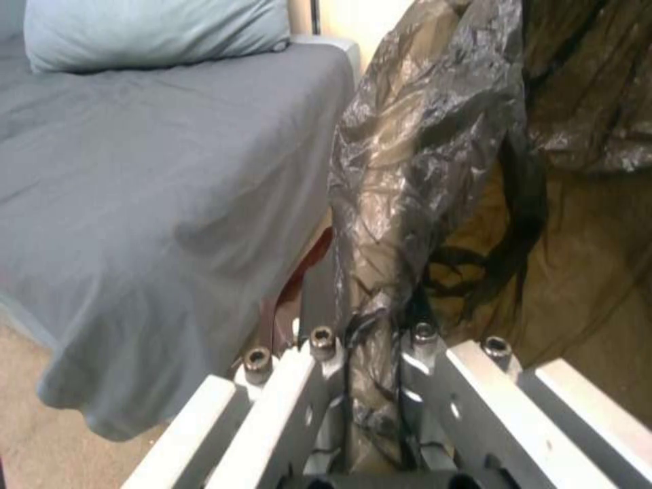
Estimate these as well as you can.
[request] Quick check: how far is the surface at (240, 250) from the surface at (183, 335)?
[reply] around 11.8 cm
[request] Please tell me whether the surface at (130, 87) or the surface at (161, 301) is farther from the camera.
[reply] the surface at (130, 87)
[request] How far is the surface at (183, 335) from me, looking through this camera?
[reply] around 36.8 cm
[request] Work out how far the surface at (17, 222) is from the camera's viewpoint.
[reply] around 37.0 cm
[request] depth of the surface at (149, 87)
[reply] around 67.5 cm
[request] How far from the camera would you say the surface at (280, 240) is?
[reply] around 55.2 cm
